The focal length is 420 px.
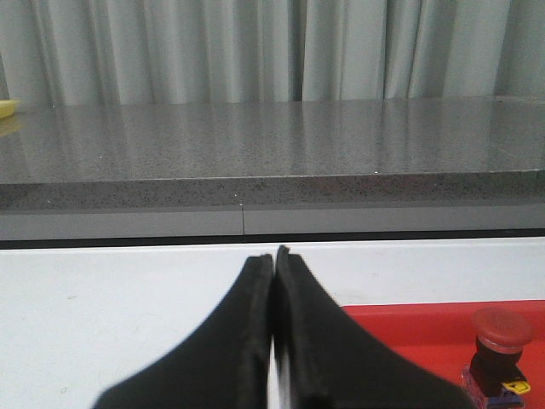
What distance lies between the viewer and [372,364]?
0.218 ft

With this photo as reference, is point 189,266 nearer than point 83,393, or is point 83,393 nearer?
point 83,393

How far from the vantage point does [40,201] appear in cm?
56.3

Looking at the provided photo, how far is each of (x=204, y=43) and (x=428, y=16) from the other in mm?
610

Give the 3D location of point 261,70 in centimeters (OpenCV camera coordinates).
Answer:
(-3.2, -32.6, 118.2)

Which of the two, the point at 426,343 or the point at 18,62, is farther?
the point at 18,62

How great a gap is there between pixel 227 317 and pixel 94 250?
54.8 cm

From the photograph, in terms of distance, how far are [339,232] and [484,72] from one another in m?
0.889

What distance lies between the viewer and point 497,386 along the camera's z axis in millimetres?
292

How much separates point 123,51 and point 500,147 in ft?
3.069

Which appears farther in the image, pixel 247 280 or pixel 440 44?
pixel 440 44

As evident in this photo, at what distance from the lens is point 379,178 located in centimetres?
54.5

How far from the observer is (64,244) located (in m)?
0.594

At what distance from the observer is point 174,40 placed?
110.0 centimetres

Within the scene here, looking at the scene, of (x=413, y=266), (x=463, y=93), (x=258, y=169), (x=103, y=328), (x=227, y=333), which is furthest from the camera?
(x=463, y=93)

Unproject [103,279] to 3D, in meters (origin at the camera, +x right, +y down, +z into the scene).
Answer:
(-0.204, 0.112, 0.506)

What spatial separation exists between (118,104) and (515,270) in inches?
41.78

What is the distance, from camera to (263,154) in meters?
0.655

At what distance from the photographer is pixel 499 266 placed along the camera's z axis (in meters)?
0.509

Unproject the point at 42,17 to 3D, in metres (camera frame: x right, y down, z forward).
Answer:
(-0.608, -0.442, 1.107)

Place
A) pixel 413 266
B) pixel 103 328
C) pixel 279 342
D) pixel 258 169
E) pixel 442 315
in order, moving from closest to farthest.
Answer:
pixel 279 342 → pixel 442 315 → pixel 103 328 → pixel 413 266 → pixel 258 169

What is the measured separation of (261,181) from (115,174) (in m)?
0.204

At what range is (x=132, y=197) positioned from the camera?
1.833 feet
